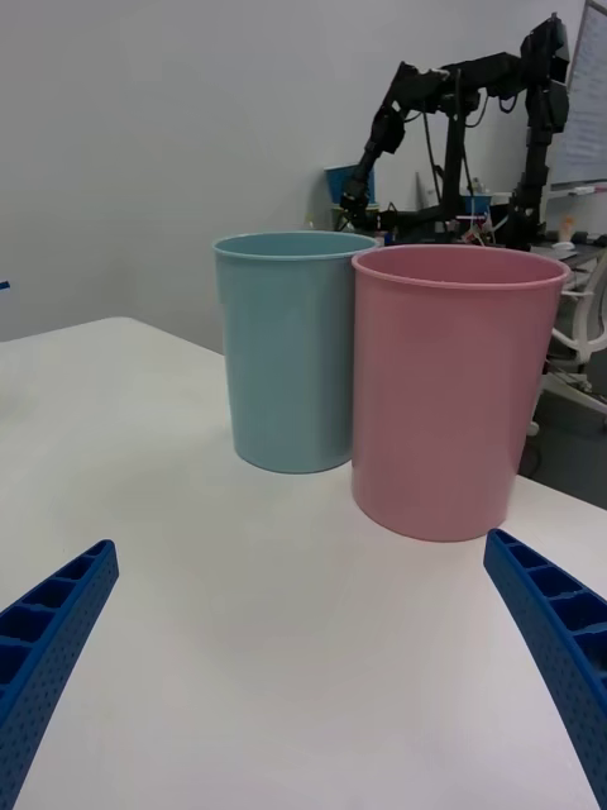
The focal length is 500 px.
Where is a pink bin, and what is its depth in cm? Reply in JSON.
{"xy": [448, 370], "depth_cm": 35.2}
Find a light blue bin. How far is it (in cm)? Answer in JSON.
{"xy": [287, 319], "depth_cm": 44.0}
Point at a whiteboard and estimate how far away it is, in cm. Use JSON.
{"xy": [582, 149], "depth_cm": 311.6}
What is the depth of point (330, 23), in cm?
181.5
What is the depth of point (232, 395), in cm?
52.1
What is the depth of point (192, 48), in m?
1.503
